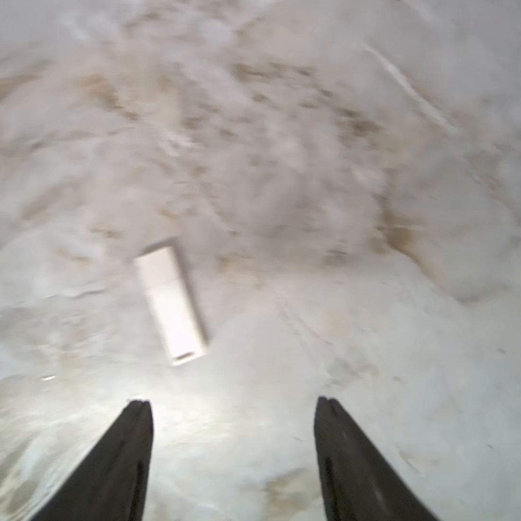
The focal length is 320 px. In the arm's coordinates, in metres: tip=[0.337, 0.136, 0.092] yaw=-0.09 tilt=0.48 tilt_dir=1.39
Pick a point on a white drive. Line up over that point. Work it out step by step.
White drive: pixel (172, 303)
Spot straight below the gripper: (230, 336)
Gap right in the picture ≈ -0.032 m
Gap up in the picture ≈ 0.017 m
Picture right, in the arm's axes = (cos(yaw), sin(yaw)) = (cos(-0.09), sin(-0.09)) = (0.996, -0.090)
Picture up, in the arm's axes = (-sin(yaw), cos(yaw)) = (0.090, 0.996)
Move = gap right × picture right + gap up × picture up = -0.032 × (0.996, -0.090) + 0.017 × (0.090, 0.996) = (-0.030, 0.020) m
New position = tip + move = (0.337, 0.136) + (-0.030, 0.020) = (0.307, 0.156) m
Length of the move = √((-0.030)² + 0.020²) = 0.036 m
Lined up before the move (within 0.02 m)? 0.036 ≥ 0.02, so no
